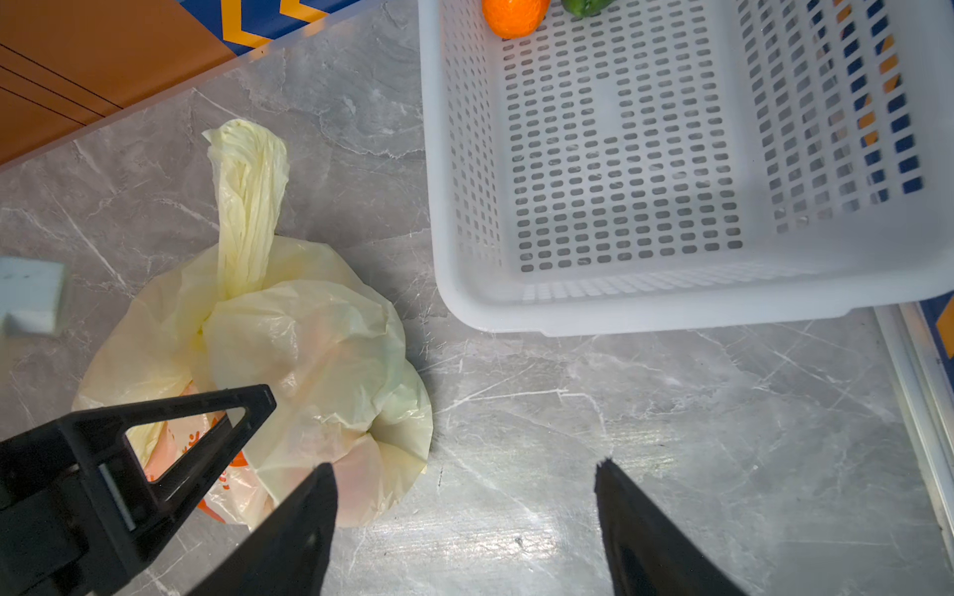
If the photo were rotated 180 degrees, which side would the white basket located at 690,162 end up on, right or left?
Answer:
left
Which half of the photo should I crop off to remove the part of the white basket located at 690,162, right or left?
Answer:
right
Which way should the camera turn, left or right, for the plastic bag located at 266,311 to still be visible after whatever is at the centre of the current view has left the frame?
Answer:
left
